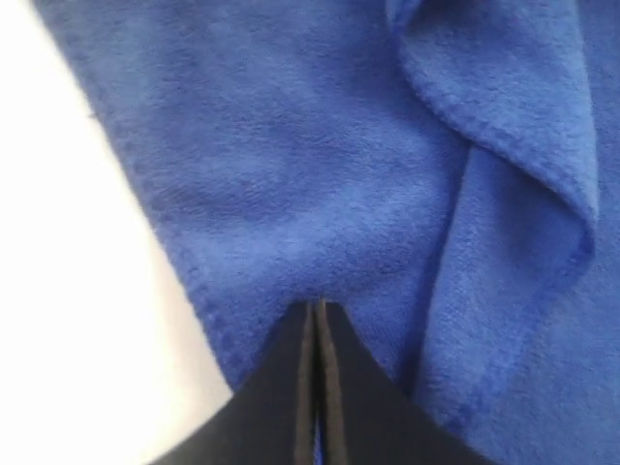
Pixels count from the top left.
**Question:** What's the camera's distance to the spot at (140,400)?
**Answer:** approx. 11.8 centimetres

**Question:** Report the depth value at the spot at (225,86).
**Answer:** approx. 12.1 centimetres

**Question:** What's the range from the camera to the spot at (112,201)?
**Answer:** approx. 11.9 centimetres

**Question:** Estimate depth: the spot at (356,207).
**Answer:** approx. 12.0 centimetres

